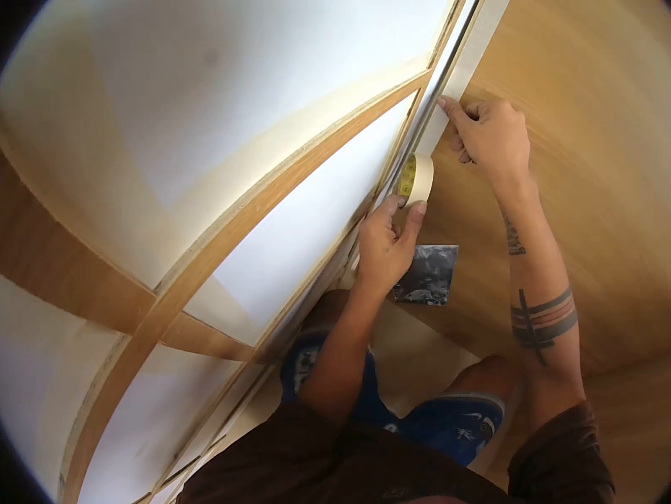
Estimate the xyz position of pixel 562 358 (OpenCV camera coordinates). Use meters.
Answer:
(0.250, 0.122, 0.184)

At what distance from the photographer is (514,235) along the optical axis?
0.228 metres

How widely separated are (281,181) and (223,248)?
42 mm

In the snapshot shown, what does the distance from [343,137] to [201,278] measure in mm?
114

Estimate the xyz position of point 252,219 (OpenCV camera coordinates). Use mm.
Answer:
(-40, -15, 117)

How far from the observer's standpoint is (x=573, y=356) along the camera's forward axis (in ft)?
0.592

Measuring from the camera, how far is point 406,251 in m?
0.335

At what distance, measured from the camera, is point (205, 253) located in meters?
0.098

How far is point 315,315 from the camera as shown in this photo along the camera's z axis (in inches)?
22.74

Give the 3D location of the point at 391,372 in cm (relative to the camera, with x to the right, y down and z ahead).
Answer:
(17.3, 38.6, 74.9)

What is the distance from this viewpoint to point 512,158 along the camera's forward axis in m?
0.208

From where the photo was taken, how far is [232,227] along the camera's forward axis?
4.20 inches

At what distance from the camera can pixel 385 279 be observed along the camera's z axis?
0.338 meters

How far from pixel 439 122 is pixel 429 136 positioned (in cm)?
2.5

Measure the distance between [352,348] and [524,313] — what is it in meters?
0.244

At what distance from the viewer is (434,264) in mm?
351
